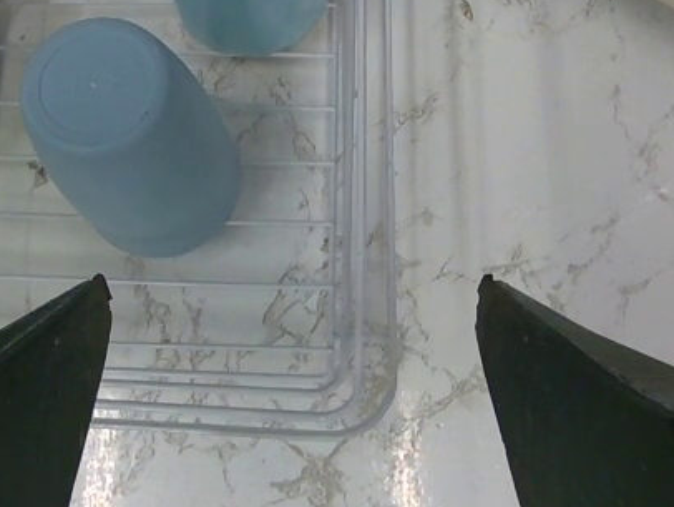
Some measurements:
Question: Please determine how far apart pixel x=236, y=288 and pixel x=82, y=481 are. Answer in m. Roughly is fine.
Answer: 0.12 meters

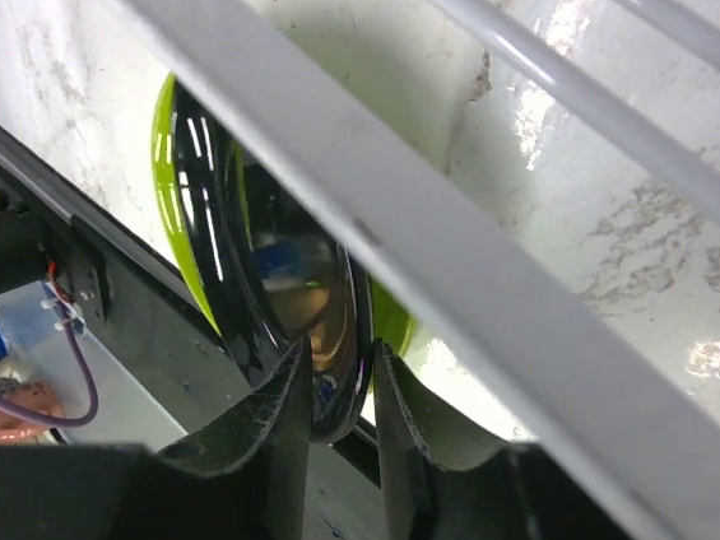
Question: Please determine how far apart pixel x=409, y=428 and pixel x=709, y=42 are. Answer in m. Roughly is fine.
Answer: 0.10 meters

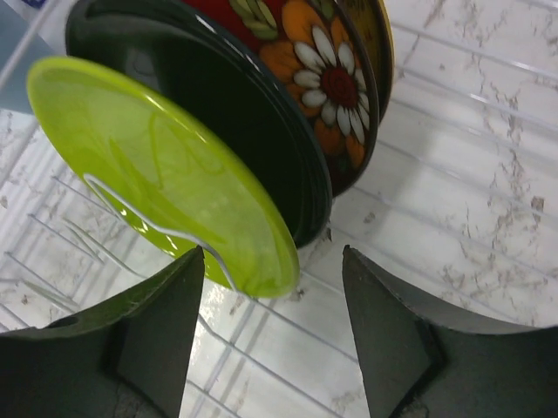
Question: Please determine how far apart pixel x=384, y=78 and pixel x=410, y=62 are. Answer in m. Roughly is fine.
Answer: 0.12 meters

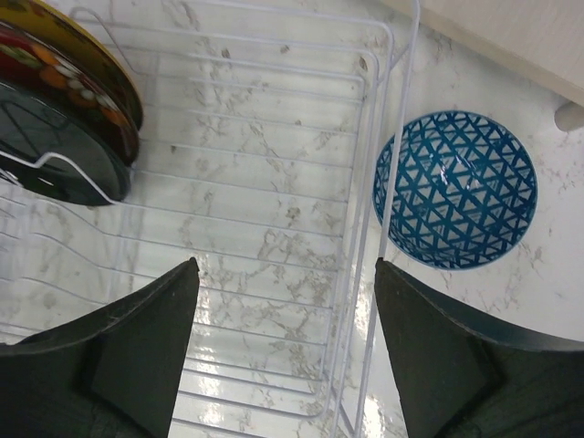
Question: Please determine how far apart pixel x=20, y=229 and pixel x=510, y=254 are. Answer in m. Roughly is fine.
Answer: 0.46 meters

